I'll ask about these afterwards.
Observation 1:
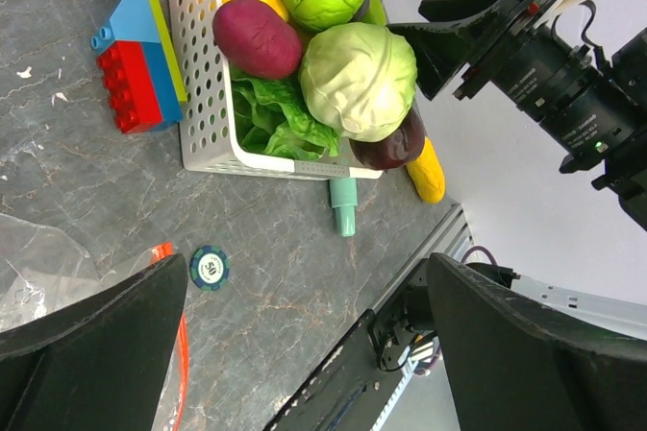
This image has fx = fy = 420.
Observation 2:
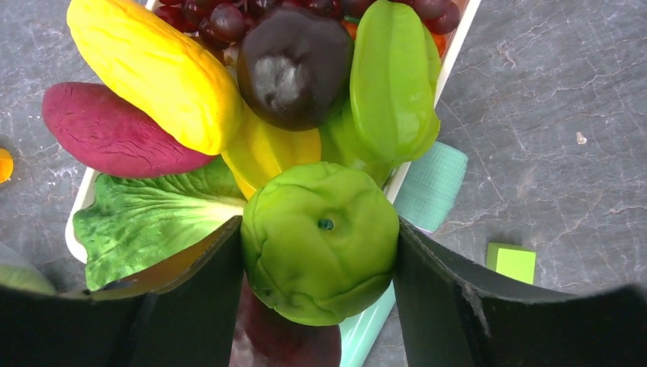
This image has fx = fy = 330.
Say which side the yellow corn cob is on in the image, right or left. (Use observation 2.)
Left
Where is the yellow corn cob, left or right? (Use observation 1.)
Right
